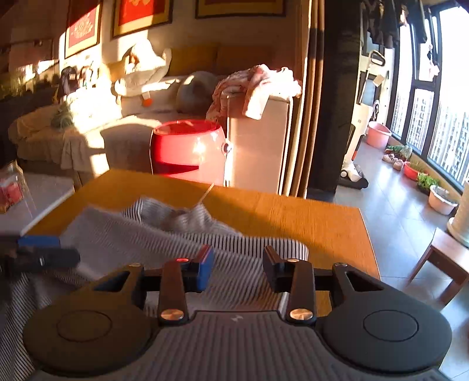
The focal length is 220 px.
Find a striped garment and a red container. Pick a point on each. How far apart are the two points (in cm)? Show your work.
Striped garment: pixel (152, 233), depth ~ 20.4 cm
Red container: pixel (188, 150), depth ~ 60.3 cm
Difference across the image ~ 18.2 cm
Depth difference = 60.3 - 20.4 = 39.9 cm
Distance = sqrt(difference across the image**2 + depth difference**2) = sqrt(18.2**2 + 39.9**2) = 43.9 cm
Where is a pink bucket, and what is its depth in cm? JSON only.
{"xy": [378, 135], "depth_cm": 267.0}
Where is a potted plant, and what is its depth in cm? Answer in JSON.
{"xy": [422, 179], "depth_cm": 161.3}
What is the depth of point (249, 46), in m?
1.275
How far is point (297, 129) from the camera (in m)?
0.918
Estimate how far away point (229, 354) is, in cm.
4.2
